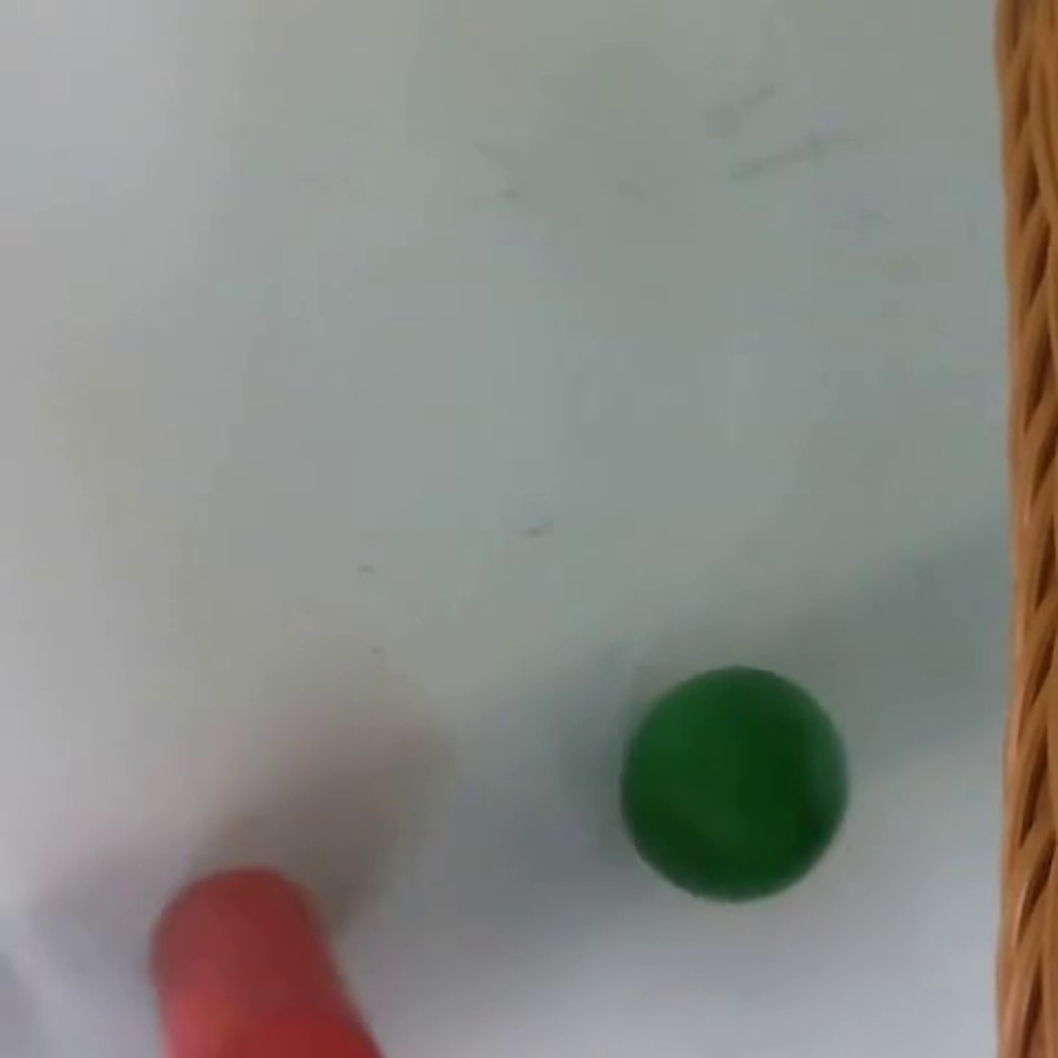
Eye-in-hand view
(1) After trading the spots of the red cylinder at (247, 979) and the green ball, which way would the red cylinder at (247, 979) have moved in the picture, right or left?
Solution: right
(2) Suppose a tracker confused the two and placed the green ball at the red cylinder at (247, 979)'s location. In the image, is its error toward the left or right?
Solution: left
